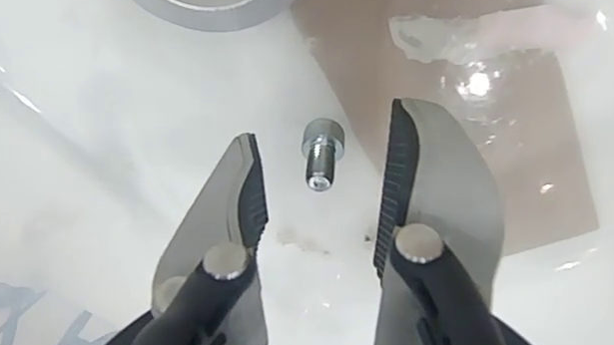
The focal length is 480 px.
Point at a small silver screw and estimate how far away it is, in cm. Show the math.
Location: (316, 158)
Opposite edges: (323, 118), (323, 191)
Apparent size = 191 − 118 = 73 px
Actual size ≈ 2.2 cm
Distance = focal length × actual size ÷ apparent size = 480 × 2.2 ÷ 73 = 14.5 cm
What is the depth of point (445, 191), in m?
0.101
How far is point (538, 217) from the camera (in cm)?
17.1
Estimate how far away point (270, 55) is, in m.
0.132
